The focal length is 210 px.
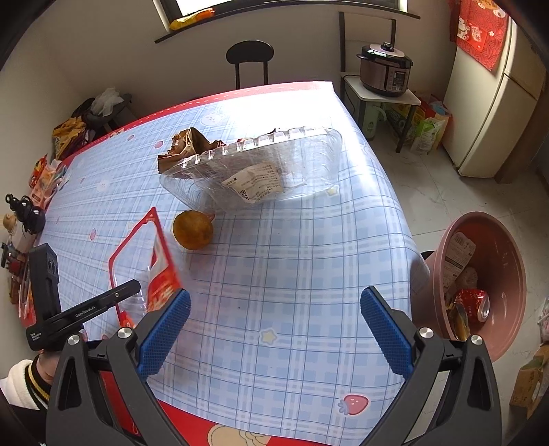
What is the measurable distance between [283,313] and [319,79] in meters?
1.42

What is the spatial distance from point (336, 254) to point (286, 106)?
32.4cm

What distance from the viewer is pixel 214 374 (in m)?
0.19

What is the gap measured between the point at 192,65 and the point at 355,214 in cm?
134.5

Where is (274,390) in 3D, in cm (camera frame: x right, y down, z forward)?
(0.1, 17.3, 17.7)

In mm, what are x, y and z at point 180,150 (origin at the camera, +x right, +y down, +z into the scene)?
(-104, -88, 212)

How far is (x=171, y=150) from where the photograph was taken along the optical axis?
0.21m

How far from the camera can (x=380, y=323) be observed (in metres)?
0.08

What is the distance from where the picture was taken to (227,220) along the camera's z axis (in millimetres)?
282

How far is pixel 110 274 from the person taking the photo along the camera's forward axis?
276 mm

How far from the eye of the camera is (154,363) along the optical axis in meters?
0.06

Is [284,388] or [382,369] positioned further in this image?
[284,388]

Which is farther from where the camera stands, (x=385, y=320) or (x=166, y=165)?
(x=166, y=165)

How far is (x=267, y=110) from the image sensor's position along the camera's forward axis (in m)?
0.39

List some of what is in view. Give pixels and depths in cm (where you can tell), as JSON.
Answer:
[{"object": "black chair", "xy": [249, 58], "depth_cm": 72.2}, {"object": "fridge", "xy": [494, 113]}, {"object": "rice cooker", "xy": [386, 70], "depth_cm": 68.7}, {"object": "pink bin", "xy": [487, 285]}, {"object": "crumpled brown paper bag", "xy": [189, 144], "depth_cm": 21.3}, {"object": "orange fruit", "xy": [193, 229], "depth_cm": 23.7}]

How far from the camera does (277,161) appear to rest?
0.650 feet

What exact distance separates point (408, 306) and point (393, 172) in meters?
1.23

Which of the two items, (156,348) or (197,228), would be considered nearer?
(156,348)
